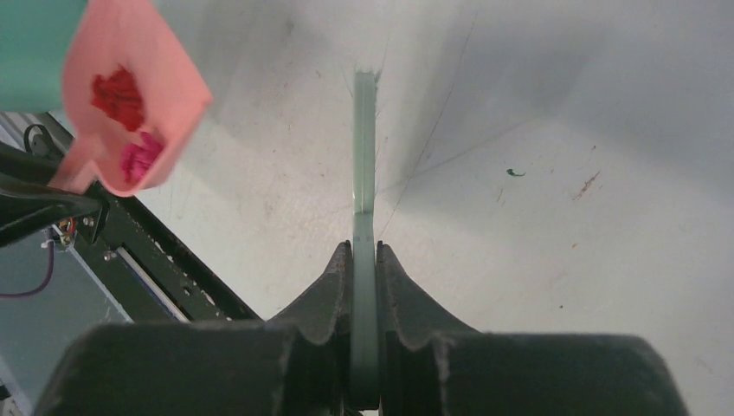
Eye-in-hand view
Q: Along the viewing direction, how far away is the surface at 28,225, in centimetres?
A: 30.5 centimetres.
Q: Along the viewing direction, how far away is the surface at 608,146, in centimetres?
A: 23.8 centimetres.
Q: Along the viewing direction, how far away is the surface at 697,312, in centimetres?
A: 22.3 centimetres.
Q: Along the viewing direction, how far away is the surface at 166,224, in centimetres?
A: 44.4 centimetres.
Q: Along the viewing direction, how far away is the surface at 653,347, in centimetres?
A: 23.4 centimetres.
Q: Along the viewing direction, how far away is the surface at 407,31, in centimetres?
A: 29.2 centimetres.
